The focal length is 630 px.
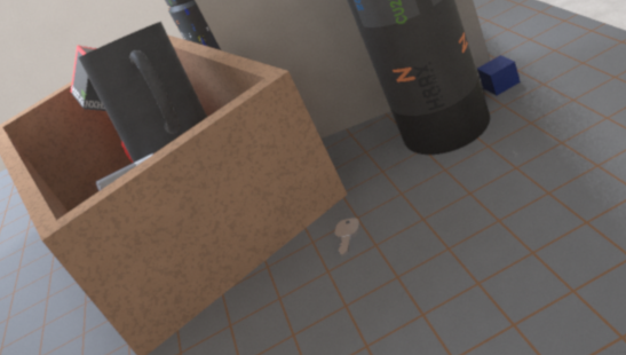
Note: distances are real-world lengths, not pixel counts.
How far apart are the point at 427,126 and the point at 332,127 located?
12.7cm

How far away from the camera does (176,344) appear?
0.459 metres

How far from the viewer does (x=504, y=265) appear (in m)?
0.395

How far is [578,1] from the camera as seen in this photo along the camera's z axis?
8.347 feet

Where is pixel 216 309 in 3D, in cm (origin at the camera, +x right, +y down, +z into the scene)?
(-7.1, 9.7, 47.1)

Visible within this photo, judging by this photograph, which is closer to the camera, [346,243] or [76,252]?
[76,252]

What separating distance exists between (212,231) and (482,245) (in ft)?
0.622

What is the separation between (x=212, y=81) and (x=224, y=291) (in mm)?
204

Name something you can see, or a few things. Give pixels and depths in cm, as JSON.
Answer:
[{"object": "mug", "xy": [136, 96], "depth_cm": 51.1}, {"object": "key", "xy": [347, 233], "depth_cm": 47.4}, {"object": "block", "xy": [498, 75], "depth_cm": 53.6}]

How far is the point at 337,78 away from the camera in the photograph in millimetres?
575

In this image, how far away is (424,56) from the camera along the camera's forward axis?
18.15 inches

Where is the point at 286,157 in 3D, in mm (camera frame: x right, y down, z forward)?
(-20, -15, 477)

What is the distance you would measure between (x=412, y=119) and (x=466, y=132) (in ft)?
0.145

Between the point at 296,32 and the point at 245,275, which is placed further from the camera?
the point at 296,32

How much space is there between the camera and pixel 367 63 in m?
0.569

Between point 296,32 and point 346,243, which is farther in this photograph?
point 296,32

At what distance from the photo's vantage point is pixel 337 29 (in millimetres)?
549

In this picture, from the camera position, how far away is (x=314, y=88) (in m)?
0.579
